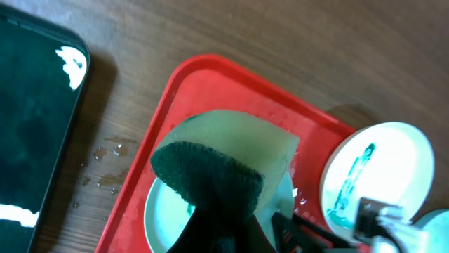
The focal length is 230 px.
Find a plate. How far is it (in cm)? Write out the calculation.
Location: (379, 168)
Endpoints: (320, 200), (433, 155)
Span in the image = sqrt((433 - 320)^2 + (200 - 155)^2) = 122 px
Physical span ≈ 18.0 cm
Distance = focal length * physical span / span in the image = 230 * 18.0 / 122 = 33.9 cm
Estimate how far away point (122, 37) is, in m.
0.242
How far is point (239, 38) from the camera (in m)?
0.276
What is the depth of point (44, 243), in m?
0.245
